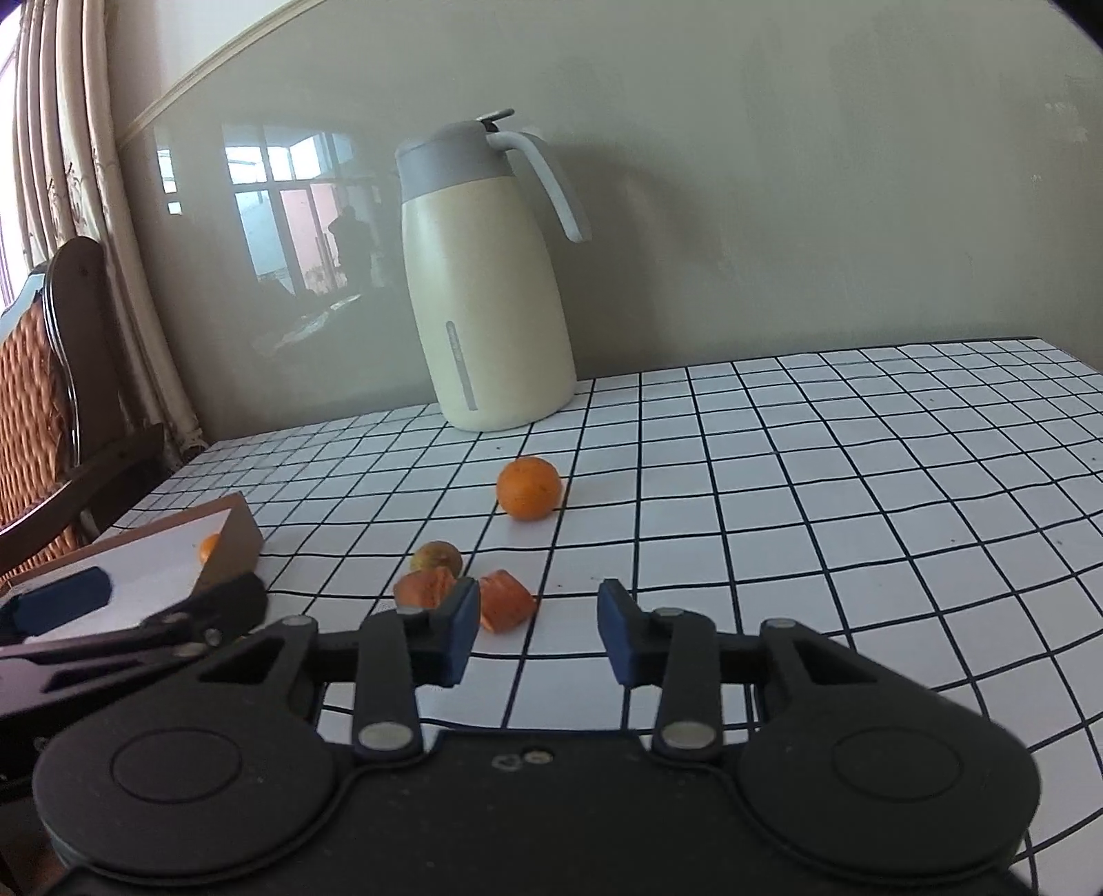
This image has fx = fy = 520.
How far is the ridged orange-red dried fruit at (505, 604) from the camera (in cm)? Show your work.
Actual size ≈ 2.7 cm
Edge pixels: (491, 572), (515, 627)
Size in pixels = sqrt((515 - 491)^2 + (627 - 572)^2) = 60 px
Distance = focal length * actual size / size in pixels = 520 * 2.7 / 60 = 23.4 cm
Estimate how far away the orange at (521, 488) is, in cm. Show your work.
Actual size ≈ 3.9 cm
Edge pixels: (496, 488), (561, 488)
Size in pixels = 561 - 496 = 65 px
Distance = focal length * actual size / size in pixels = 520 * 3.9 / 65 = 31.2 cm
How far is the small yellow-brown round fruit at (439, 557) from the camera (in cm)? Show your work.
Actual size ≈ 2.6 cm
Edge pixels: (413, 554), (463, 560)
Size in pixels = sqrt((463 - 413)^2 + (560 - 554)^2) = 50 px
Distance = focal length * actual size / size in pixels = 520 * 2.6 / 50 = 27.0 cm
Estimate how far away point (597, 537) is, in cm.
28.4
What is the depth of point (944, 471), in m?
0.245
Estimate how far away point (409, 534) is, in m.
0.328
